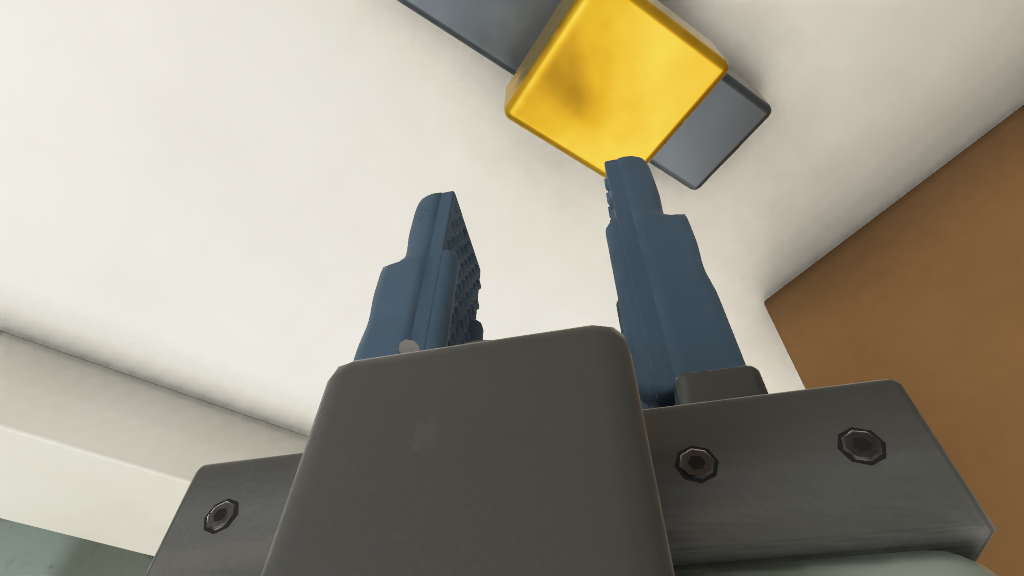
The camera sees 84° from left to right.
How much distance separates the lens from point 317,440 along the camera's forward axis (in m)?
0.053

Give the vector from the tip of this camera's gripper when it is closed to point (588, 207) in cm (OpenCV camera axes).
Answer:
(2.6, -1.6, 9.1)

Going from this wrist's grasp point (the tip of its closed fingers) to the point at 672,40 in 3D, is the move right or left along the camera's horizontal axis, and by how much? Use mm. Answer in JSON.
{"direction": "right", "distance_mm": 38}

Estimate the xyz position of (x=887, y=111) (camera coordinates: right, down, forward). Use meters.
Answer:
(0.143, -0.067, 0.219)

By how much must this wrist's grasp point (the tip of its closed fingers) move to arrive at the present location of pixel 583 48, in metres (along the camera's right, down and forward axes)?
(0.013, -0.050, 0.008)

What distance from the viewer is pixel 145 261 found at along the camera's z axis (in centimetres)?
27.0

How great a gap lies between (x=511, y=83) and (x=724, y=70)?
0.065 m

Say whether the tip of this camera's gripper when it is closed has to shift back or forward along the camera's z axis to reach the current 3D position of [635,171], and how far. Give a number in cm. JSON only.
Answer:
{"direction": "back", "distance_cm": 2.1}

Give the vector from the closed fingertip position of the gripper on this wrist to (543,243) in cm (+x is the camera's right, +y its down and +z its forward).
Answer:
(0.7, -0.1, 10.3)

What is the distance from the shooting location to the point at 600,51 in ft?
0.542

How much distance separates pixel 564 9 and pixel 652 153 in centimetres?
5.2

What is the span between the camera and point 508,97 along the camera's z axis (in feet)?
0.592

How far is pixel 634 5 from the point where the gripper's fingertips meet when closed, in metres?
0.064

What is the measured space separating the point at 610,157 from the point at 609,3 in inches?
1.83

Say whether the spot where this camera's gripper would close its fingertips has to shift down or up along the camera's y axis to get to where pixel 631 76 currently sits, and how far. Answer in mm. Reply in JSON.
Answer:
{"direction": "up", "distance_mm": 44}

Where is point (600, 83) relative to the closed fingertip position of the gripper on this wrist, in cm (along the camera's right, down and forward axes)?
(1.9, -4.2, 1.4)

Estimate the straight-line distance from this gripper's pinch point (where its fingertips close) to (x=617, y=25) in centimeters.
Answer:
5.9

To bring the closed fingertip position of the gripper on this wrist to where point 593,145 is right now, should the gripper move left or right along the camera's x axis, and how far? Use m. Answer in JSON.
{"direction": "right", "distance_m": 0.019}

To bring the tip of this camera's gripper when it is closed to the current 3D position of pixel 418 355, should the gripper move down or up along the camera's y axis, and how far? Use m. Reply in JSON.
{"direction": "down", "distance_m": 0.026}

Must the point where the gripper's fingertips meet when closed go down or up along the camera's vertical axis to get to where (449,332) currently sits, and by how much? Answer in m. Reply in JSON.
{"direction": "down", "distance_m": 0.028}
